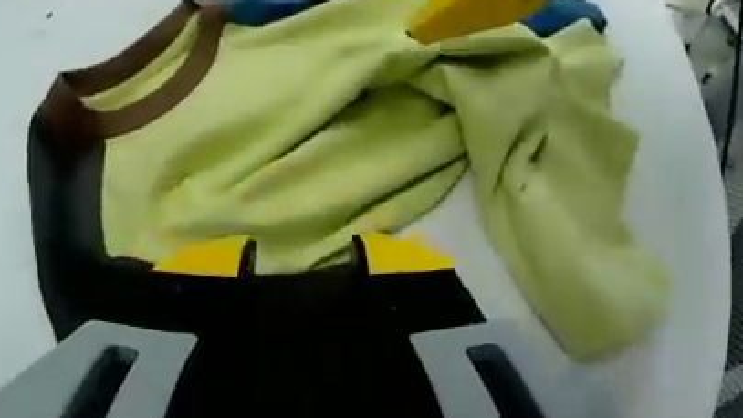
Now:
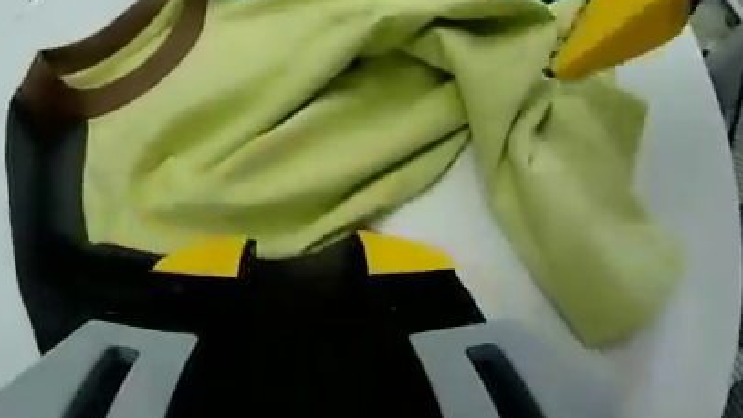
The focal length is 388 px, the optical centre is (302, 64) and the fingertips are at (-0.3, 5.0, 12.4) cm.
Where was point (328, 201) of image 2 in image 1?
[336, 221]
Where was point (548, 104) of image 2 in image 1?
[543, 135]
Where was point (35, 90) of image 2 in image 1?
[55, 110]
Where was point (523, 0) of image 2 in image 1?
[521, 36]
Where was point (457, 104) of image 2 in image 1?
[457, 135]
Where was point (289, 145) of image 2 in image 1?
[301, 169]
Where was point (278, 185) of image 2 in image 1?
[290, 206]
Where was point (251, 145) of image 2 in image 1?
[265, 169]
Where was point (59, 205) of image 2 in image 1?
[78, 221]
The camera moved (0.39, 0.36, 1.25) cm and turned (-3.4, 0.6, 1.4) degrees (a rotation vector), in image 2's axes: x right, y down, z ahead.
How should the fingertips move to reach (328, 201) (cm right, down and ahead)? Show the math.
In image 1: (336, 221)
Lens distortion: small
With the camera's turn undone = (336, 221) rotated by (3.4, -0.6, -1.4) degrees = (335, 194)
Disparity in x = 335 - 328 = 7 px, too small to triangulate
Depth by eye ≈ 14.1 cm
Right of the camera ≈ 1.0 cm
Down from the camera ≈ 5.2 cm
From the fingertips = (right, down, depth) - fingertips = (1.0, 5.2, 14.1) - (-0.3, 5.0, 12.4) = (1.3, 0.2, 1.7) cm
Between the fingers? no
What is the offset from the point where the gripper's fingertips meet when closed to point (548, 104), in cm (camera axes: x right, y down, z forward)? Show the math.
In image 1: (543, 135)
Lens distortion: too large to triangulate
Depth by eye ≈ 14.3 cm
Right of the camera ≈ 10.7 cm
Down from the camera ≈ 1.7 cm
From the fingertips = (right, down, depth) - fingertips = (10.7, 1.7, 14.3) - (-0.3, 5.0, 12.4) = (11.0, -3.3, 1.9) cm
Between the fingers? no
